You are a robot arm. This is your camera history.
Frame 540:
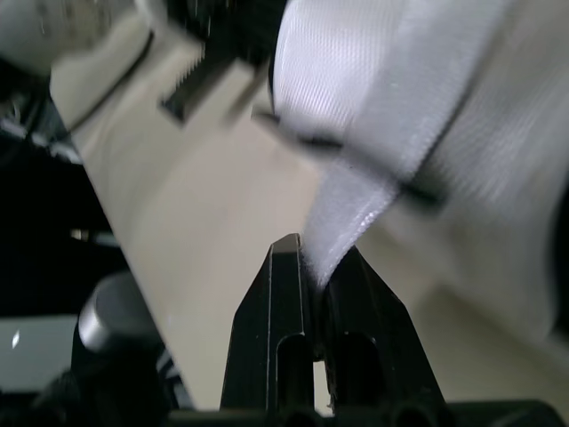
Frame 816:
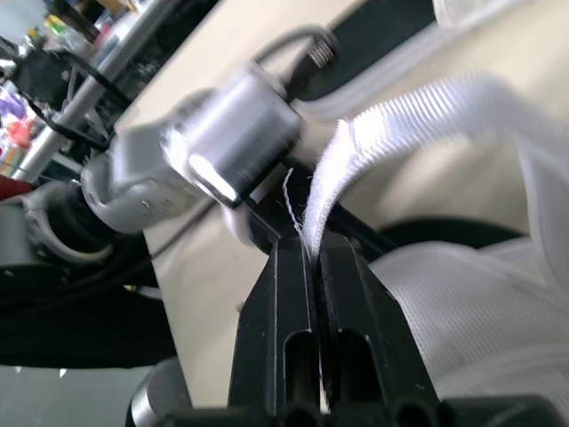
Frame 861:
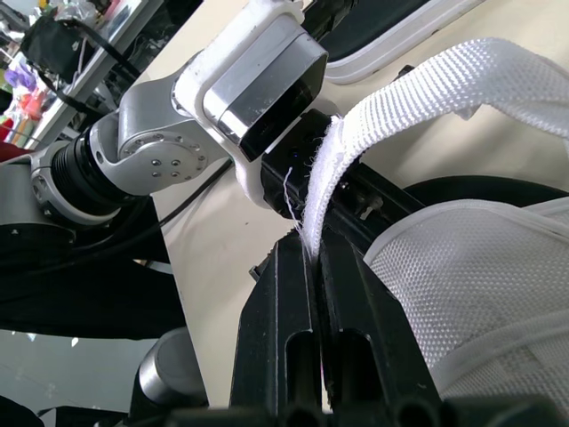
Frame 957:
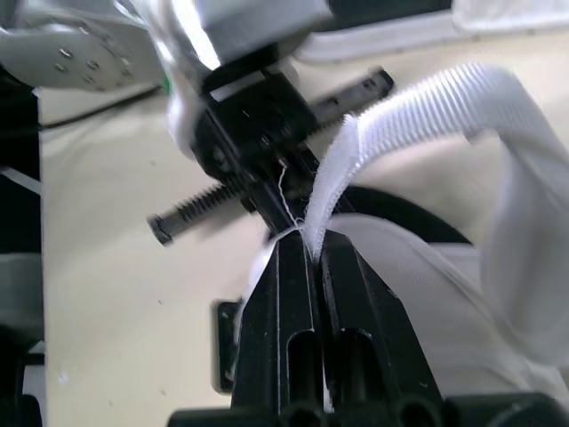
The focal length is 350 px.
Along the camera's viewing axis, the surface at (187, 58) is 3.9 in out.
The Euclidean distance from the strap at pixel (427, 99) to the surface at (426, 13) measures 7.8 in.
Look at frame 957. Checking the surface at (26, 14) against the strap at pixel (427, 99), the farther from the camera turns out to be the surface at (26, 14).
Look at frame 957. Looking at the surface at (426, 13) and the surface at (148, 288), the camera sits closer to the surface at (148, 288).
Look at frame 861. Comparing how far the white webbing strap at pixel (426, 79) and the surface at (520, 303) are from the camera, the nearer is the white webbing strap at pixel (426, 79).
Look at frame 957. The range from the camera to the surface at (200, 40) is 3.4 in.
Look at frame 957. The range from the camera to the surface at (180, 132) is 5.9 in.
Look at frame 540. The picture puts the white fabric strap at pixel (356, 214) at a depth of 2.5 in.
